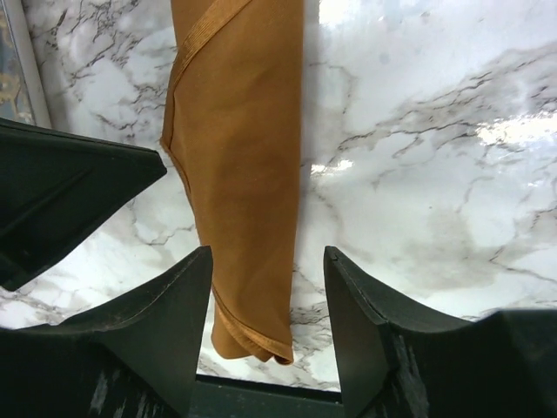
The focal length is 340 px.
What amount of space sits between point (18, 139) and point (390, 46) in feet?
0.523

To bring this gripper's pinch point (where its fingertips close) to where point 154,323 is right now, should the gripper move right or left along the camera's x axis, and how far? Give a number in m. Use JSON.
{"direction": "left", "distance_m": 0.025}

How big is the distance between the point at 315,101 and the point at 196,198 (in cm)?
7.8

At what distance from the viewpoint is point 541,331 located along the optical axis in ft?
0.107

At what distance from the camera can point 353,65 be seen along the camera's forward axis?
157 millimetres

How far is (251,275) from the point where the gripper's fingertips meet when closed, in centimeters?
5.2

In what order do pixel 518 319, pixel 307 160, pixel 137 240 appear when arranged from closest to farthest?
1. pixel 518 319
2. pixel 307 160
3. pixel 137 240

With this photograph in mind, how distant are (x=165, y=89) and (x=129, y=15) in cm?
4.1

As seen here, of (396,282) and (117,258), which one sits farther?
(117,258)

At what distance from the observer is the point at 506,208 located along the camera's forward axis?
0.163m

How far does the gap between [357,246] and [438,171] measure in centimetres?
6.2

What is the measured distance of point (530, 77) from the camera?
5.39 inches

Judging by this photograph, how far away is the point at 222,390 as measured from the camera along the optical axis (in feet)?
1.079

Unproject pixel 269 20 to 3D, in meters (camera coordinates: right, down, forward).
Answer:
(-0.005, -0.076, 0.135)

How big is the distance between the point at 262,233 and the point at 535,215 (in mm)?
134

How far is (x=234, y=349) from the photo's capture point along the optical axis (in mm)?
231

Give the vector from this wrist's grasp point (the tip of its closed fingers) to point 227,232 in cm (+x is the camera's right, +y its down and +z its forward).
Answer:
(-2.2, -0.9, 3.0)

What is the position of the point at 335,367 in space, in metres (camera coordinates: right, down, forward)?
(0.041, 0.118, 0.257)

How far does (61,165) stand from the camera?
0.149m

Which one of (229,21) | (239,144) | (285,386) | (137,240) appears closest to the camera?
(229,21)

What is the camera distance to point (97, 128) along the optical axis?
0.227 meters

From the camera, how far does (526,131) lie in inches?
5.75

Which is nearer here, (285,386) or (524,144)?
(524,144)

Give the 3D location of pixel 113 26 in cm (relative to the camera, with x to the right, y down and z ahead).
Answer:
(-9.3, -10.3, 18.9)

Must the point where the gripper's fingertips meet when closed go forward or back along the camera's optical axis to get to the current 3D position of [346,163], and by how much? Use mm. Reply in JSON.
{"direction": "forward", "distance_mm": 31}

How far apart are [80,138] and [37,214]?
0.131 feet

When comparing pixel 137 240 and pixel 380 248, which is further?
pixel 137 240
